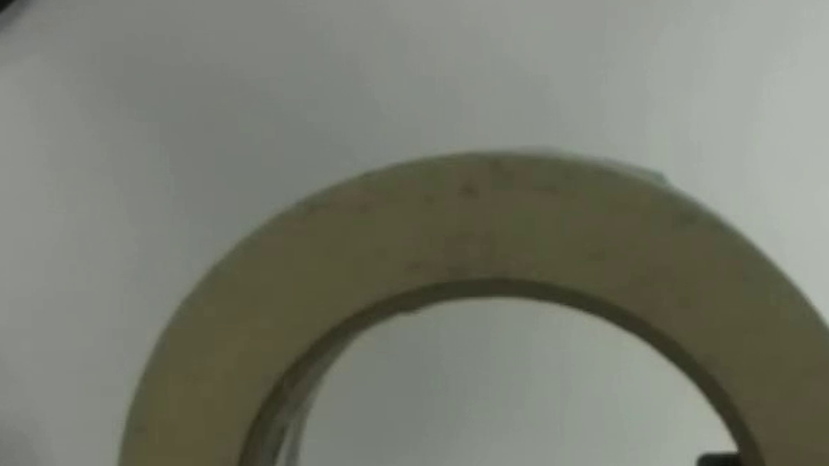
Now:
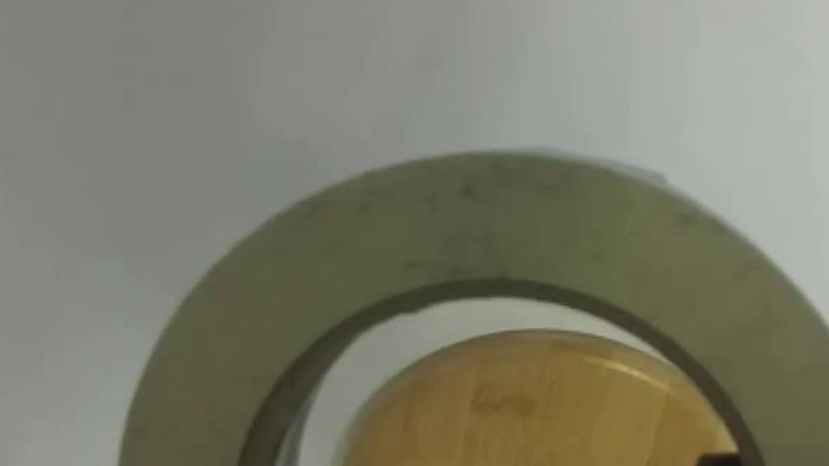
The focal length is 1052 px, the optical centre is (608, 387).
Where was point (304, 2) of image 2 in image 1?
[449, 372]
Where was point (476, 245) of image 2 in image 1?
moved
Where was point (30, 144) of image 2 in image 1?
out of view
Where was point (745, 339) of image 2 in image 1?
moved
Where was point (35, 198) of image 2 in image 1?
out of view
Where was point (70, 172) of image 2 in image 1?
out of view
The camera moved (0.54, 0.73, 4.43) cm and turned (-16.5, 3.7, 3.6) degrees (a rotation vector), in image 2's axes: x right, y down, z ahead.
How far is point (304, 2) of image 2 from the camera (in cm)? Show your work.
Match in image 1: (449, 372)
Lens distortion: small
With the camera's turn undone = (449, 372) rotated by (16.5, -3.7, -3.6) degrees = (359, 70)
Disparity in y = 70 − 2 = 68 px
Pixels from centre = 70 − 387 = -317 px
Depth = (focal length × move down − pixels from centre × move ahead) / disparity = (1052 × 0.73 − (-317) × 4.43) / 68 = (767.96 − (-1404.31)) / 68 = 2172.27 / 68 = 31.9 cm
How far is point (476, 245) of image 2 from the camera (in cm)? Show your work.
Match in image 1: it moved, so can't triangulate
Depth by eye ≈ 14.2 cm
